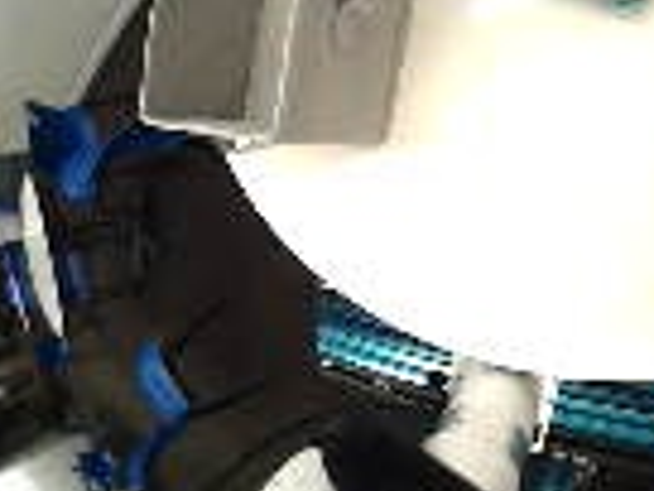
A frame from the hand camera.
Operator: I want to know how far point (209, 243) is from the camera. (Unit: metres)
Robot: 2.19
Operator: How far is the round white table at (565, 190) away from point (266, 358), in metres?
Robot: 1.98
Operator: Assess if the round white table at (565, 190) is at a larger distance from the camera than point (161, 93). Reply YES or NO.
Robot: NO
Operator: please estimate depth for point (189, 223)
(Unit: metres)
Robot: 2.29
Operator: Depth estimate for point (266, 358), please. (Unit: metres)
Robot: 2.05
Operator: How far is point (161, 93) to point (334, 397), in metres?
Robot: 1.69
